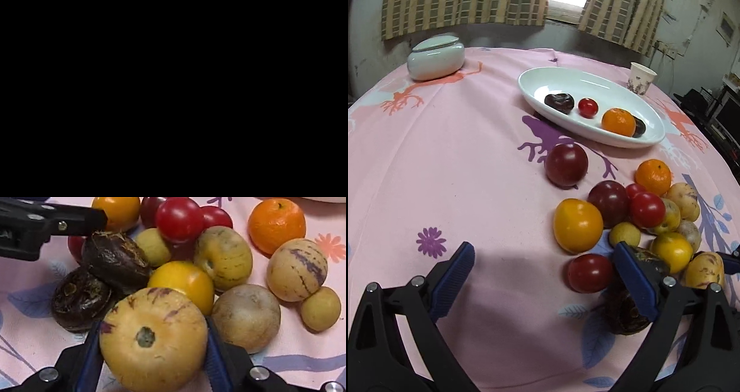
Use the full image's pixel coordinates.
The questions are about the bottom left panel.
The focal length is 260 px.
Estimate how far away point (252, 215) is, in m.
0.180
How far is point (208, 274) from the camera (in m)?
0.146
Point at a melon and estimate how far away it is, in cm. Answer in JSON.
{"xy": [154, 346], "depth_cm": 9.2}
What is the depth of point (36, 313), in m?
0.161
